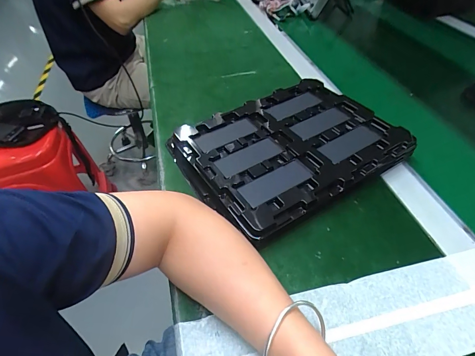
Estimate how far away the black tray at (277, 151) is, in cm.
44.3
